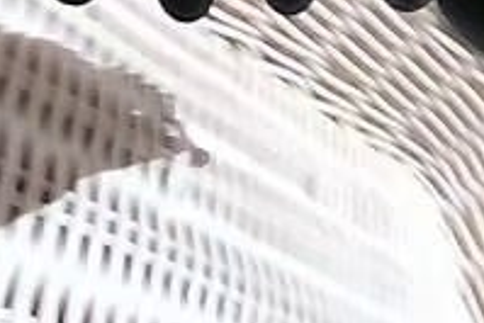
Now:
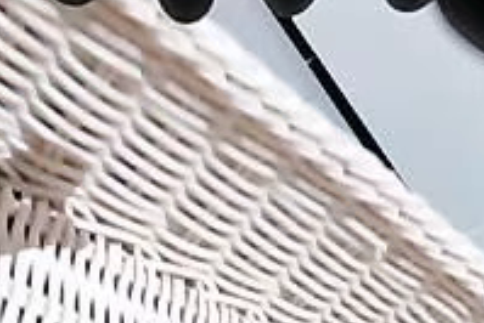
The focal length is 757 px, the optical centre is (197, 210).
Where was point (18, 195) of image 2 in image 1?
out of view
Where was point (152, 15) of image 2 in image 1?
out of view
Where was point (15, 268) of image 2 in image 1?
out of view
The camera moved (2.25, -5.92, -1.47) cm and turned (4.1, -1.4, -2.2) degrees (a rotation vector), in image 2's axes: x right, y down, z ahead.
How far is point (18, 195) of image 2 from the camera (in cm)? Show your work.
Same point in image 1: out of view, so can't triangulate
Estimated depth: about 22.9 cm
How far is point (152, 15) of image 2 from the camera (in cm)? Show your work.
Same point in image 1: out of view, so can't triangulate
Estimated depth: about 20.4 cm
